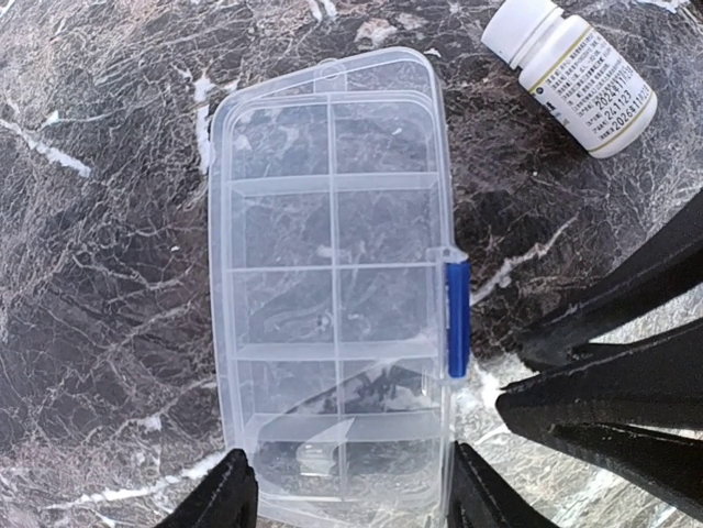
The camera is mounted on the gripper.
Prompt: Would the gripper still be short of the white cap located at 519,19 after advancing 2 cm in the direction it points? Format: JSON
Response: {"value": true}

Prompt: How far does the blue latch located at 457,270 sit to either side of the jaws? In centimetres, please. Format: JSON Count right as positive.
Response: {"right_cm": 2}

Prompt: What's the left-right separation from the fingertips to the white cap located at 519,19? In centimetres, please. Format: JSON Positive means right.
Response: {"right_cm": 5}

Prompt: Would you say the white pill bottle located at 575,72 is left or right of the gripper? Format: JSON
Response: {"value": "right"}

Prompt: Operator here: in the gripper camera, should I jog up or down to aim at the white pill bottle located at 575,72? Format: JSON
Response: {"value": "up"}

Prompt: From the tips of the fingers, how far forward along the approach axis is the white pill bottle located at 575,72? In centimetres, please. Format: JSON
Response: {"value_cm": 4}

